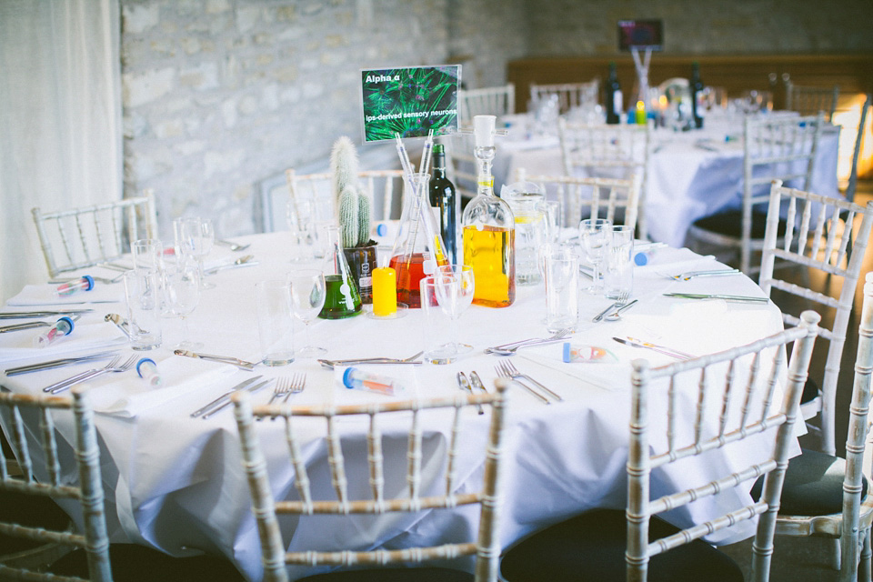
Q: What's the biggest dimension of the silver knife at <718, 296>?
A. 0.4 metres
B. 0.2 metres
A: B.
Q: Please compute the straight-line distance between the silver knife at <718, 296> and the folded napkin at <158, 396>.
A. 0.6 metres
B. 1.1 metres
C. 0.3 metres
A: B.
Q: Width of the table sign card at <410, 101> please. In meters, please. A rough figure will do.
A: 0.2 metres
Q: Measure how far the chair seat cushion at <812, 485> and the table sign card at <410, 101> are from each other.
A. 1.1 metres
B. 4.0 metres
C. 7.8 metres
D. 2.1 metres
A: A.
